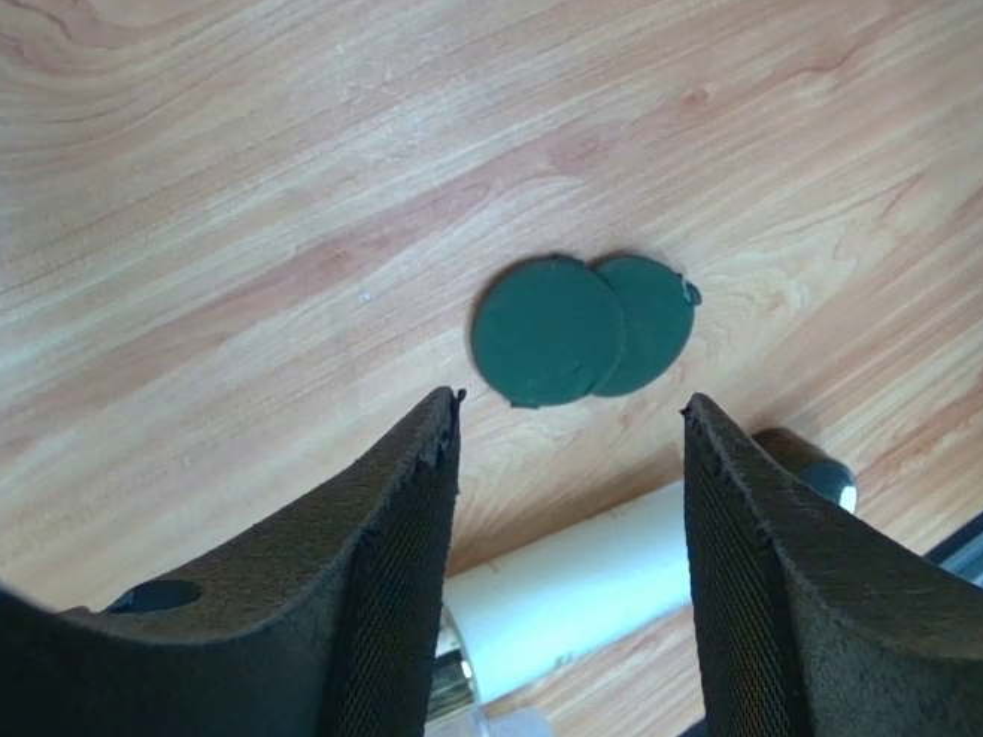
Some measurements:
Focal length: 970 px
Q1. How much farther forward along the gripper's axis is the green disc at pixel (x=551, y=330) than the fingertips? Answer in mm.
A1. 117 mm

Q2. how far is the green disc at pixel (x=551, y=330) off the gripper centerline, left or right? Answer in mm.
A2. Left: 8 mm

